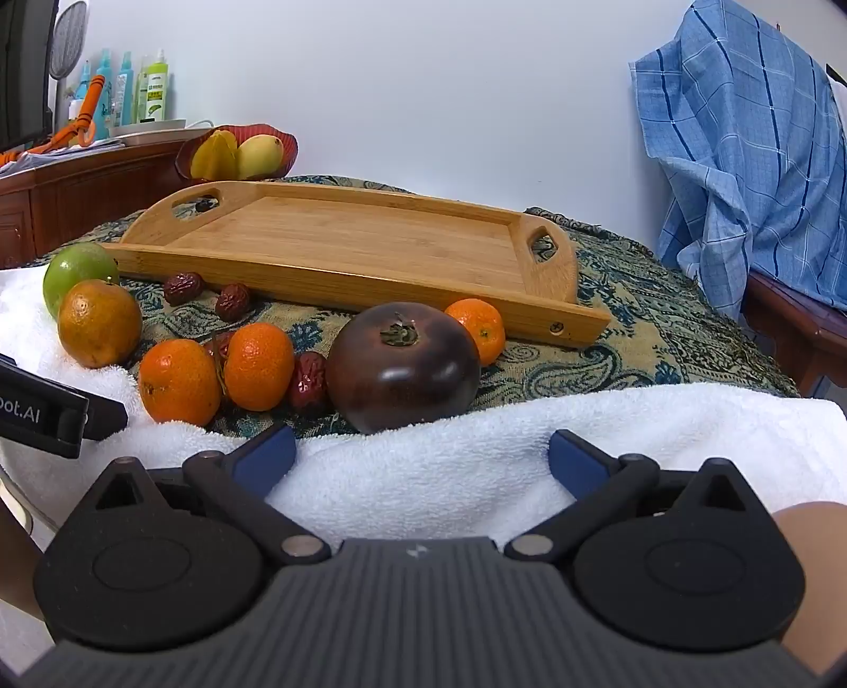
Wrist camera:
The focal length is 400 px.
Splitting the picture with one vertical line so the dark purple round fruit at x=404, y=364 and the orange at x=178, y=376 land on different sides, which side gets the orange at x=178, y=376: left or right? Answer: left
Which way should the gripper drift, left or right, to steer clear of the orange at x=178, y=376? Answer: right
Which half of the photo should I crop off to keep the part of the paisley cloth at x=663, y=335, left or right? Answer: left
